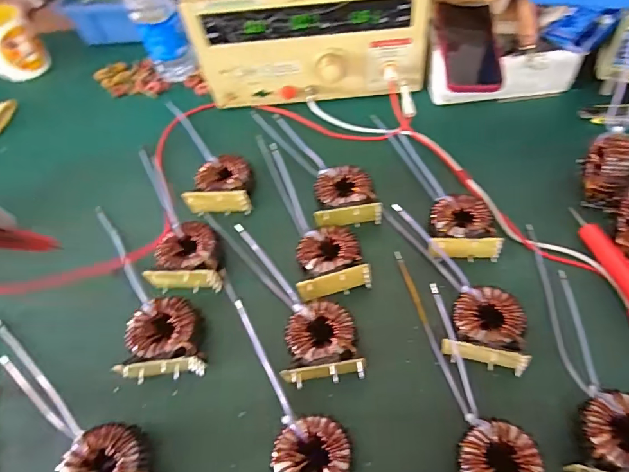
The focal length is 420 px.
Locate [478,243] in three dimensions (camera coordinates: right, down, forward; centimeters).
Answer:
(18.0, 0.8, 44.6)

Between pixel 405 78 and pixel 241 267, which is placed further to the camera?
pixel 405 78

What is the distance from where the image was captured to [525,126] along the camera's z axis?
0.59 meters

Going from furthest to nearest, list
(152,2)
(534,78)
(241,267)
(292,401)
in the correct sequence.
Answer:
(152,2) → (534,78) → (241,267) → (292,401)

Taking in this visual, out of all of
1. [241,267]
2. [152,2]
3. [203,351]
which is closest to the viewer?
[203,351]

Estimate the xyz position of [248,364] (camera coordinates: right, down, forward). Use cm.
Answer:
(-6.8, 13.5, 44.9)

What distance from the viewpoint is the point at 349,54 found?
59.0 cm

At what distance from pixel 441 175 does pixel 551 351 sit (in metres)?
0.25

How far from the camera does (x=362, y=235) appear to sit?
0.52 meters

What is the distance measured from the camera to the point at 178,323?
0.44m

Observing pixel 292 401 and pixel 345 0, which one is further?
pixel 345 0

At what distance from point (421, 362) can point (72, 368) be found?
35.9 centimetres

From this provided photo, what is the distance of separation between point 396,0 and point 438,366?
1.460 ft

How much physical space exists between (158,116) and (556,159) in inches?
23.33

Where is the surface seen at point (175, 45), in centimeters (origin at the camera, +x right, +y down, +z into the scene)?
(-22.0, -30.2, 69.5)

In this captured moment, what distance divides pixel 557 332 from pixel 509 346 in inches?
2.86

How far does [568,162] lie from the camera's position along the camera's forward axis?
21.31 inches

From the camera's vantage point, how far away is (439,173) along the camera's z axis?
543 millimetres

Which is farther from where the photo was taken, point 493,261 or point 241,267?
point 241,267

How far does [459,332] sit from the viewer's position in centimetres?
39.7

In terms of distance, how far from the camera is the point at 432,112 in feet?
2.06

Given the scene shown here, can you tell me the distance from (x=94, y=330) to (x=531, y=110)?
2.111 ft

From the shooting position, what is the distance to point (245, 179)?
1.788 feet
